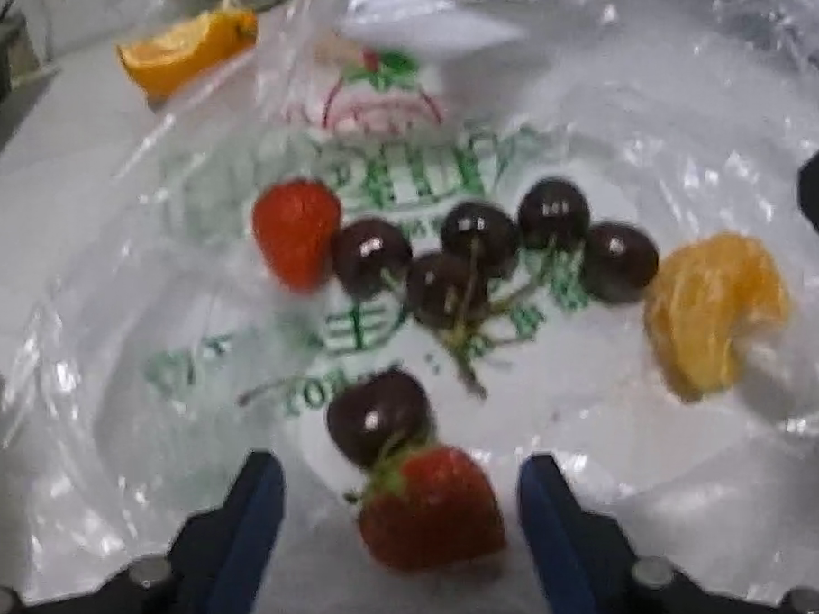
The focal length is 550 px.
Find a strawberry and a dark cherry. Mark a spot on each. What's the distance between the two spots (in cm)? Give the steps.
Strawberry: at (298, 212), depth ≈ 18.8 cm
Dark cherry: at (618, 262), depth ≈ 16.9 cm
Difference across the image ≈ 10.8 cm
Depth difference = 18.8 − 16.9 = 1.9 cm
Distance = √(difference across the image² + depth difference²) = √(10.8² + 1.9²) = 11.0 cm
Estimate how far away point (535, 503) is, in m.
0.103
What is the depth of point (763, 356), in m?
0.163
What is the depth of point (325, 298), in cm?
19.5
